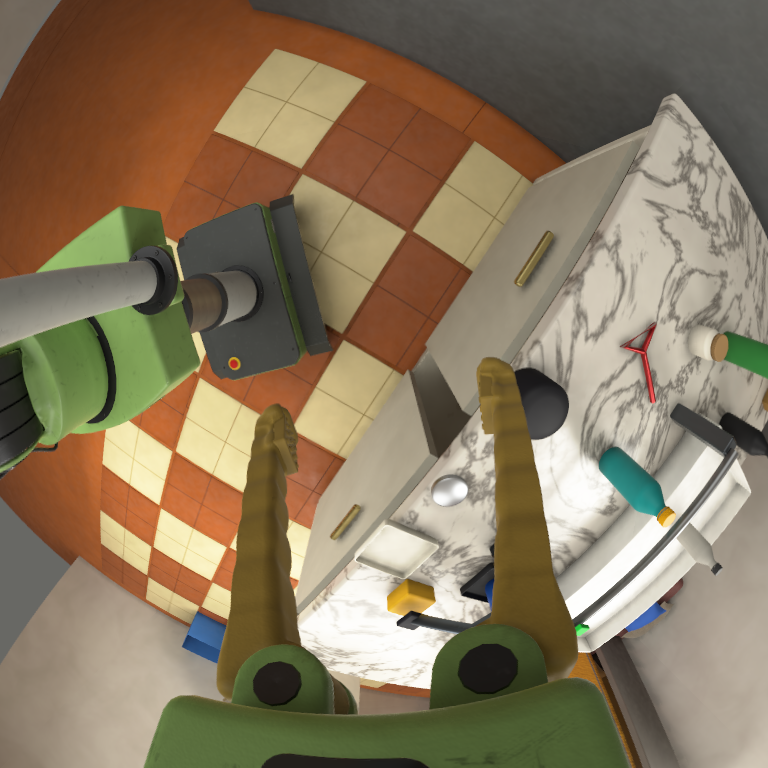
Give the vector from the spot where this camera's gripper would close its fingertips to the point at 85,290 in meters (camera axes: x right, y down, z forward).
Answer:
(-0.270, -0.094, 0.038)

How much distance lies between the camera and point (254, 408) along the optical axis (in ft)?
4.79

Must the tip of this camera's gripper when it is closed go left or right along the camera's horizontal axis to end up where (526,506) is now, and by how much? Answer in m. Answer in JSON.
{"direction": "right", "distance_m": 0.034}

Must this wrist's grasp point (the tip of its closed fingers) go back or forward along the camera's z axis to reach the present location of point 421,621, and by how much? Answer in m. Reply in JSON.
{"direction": "forward", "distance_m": 0.415}

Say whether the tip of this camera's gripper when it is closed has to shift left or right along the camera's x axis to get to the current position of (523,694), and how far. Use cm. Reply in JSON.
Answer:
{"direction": "right", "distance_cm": 1.6}

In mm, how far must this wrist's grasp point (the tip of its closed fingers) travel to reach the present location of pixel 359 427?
1328

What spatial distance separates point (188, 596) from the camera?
78.51 inches

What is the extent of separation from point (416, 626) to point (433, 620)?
2.84 inches

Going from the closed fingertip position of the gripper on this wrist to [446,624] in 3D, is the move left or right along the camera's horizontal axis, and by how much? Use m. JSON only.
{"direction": "right", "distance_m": 0.125}

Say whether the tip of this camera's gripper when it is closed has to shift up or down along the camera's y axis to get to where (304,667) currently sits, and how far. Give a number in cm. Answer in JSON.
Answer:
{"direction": "down", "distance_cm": 3.9}

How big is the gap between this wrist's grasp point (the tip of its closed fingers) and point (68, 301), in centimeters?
28.2

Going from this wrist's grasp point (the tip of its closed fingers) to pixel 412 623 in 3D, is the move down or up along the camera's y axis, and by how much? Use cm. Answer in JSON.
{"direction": "down", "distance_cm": 51.3}

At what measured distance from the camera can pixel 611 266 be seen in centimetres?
46.0

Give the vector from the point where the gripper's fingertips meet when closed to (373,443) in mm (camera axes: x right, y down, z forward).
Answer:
(-38, 203, 1019)

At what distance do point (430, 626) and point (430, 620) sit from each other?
1.4 centimetres

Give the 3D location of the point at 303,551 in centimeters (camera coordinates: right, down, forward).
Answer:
(-46.7, 97.1, 175.2)

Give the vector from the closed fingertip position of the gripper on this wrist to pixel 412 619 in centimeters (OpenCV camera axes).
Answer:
(6.2, 49.9, 43.0)

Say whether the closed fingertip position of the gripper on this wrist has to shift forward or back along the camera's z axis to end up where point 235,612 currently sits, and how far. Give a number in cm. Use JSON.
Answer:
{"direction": "back", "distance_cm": 11.6}

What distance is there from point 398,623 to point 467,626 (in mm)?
172

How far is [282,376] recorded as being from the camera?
4.604ft
